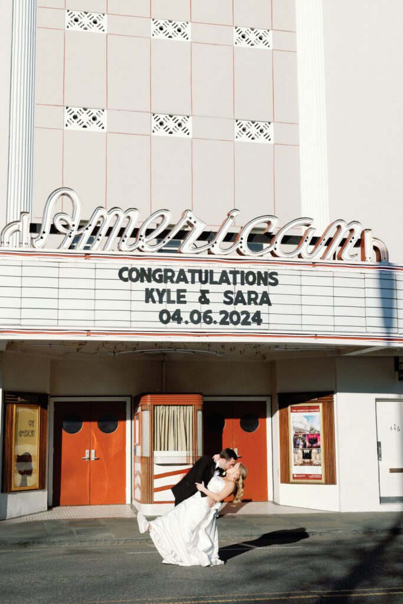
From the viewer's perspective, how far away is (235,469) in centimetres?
1094

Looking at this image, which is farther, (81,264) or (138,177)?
(138,177)

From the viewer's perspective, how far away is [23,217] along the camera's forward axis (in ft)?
47.0

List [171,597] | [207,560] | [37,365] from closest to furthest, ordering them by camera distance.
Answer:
[171,597] → [207,560] → [37,365]

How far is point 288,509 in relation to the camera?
17297mm

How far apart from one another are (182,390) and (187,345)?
2581 mm

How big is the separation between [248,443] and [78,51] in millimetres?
10789

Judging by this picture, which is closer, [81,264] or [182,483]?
[182,483]

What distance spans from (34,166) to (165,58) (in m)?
4.52

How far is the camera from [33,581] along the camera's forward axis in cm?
986

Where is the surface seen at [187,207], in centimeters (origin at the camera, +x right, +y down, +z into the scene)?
(-34, -239, 1892)

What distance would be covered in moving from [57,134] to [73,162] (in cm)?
80

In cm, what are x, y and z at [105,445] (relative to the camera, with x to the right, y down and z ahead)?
(-234, 348, 1822)

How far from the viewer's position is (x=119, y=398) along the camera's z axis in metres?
18.5

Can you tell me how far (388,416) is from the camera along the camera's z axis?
17.6 metres

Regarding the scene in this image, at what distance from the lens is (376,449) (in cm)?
1725

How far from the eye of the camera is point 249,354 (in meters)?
18.1

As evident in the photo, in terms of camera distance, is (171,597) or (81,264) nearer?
(171,597)

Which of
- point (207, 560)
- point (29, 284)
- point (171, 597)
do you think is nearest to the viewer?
point (171, 597)

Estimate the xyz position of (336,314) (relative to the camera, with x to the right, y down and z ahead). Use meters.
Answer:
(2.74, 0.25, 15.20)

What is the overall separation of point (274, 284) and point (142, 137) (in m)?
6.19

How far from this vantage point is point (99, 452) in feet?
59.5

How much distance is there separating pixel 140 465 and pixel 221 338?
4.29 m
